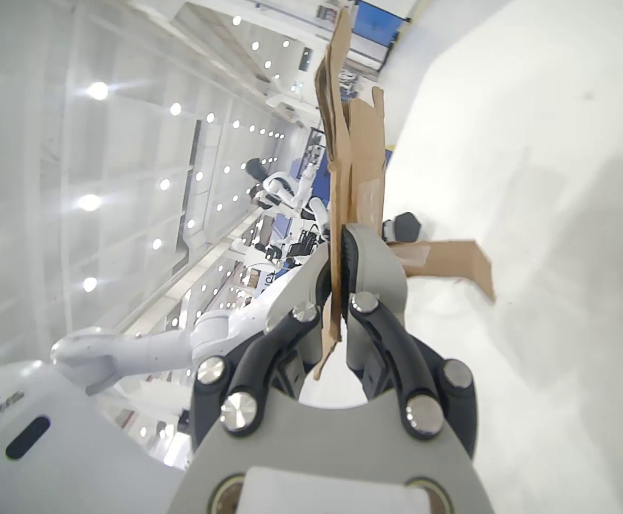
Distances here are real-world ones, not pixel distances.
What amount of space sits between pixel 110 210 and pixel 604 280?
616.2cm

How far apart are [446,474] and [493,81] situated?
455mm

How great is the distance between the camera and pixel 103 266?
506.6 cm

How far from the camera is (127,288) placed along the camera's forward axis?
5.82 m

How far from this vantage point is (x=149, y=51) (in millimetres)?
4206

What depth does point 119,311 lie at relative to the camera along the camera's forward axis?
579.4 centimetres

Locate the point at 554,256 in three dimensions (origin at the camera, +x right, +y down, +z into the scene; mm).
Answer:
(190, 0, 180)

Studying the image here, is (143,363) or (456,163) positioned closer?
(456,163)

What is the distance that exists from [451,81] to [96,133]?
18.002ft

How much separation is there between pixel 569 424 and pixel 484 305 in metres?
0.11

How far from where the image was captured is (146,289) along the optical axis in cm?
637.9

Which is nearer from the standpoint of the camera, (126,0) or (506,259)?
(506,259)

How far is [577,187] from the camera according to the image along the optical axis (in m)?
0.17

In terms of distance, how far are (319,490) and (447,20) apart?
4.04m

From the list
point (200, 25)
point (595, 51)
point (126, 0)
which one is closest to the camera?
point (595, 51)

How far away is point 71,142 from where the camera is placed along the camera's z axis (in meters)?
3.77

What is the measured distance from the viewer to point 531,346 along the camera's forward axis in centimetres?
17.9

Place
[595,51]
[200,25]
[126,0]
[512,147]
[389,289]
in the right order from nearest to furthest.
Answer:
1. [389,289]
2. [595,51]
3. [512,147]
4. [126,0]
5. [200,25]

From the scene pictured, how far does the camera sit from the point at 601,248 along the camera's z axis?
0.486 ft

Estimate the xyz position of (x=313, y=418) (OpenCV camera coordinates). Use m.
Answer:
(0.001, 0.038, 0.061)

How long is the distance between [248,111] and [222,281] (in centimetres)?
471.1

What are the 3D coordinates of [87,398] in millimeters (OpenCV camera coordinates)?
(-388, 246, 441)

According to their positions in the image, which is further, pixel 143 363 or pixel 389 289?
pixel 143 363
